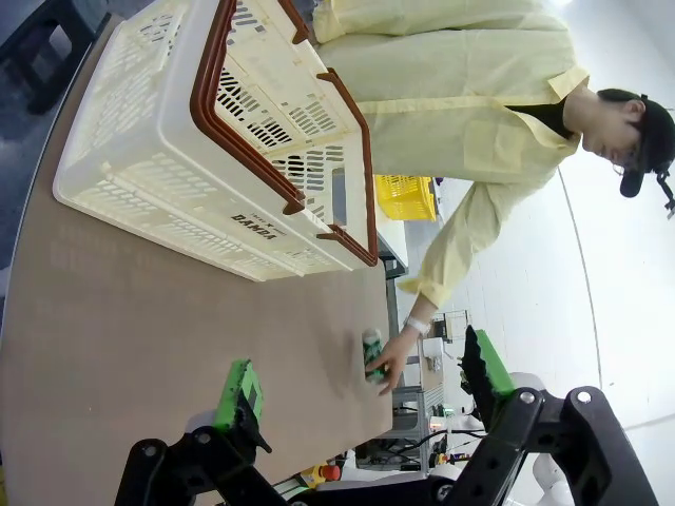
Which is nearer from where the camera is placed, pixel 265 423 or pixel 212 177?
pixel 212 177

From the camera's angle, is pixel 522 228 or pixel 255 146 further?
pixel 522 228

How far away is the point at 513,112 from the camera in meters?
0.696

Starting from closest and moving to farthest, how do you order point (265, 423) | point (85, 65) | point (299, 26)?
point (85, 65) < point (299, 26) < point (265, 423)

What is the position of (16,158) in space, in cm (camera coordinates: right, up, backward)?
(-98.4, 30.8, -83.8)

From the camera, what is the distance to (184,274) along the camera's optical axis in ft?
1.524

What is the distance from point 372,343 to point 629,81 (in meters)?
4.836

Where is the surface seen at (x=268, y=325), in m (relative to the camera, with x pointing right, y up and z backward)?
(-0.119, -0.111, -0.632)

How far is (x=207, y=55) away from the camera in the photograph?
0.765 feet

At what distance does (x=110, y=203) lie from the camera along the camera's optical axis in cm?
31.8

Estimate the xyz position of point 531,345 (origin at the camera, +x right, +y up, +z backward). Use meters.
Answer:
(2.179, -0.974, -3.892)

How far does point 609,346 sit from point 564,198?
5.944ft

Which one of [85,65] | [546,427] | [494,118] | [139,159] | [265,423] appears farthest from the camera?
[494,118]

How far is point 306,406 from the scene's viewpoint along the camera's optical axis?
70.9 cm

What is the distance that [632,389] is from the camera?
3.166 meters

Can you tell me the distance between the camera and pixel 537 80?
65.2 cm

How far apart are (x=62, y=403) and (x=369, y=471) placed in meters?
0.988

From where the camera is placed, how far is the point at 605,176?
3.768 m

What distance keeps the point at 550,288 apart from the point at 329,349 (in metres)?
3.919

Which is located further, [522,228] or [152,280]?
[522,228]

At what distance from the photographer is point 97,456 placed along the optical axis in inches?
11.39

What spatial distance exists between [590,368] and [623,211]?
1.868 meters

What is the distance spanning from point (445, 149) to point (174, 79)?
67.6 centimetres
